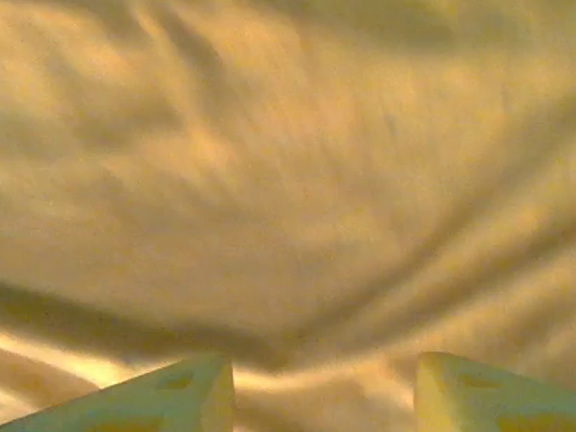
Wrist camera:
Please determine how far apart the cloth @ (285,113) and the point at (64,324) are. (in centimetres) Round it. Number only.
12
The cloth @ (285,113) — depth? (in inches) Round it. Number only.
8
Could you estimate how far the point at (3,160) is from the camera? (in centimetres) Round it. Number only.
22
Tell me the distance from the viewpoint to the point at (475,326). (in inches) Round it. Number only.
8
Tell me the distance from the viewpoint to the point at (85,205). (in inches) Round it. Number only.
9
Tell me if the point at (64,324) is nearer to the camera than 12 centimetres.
no
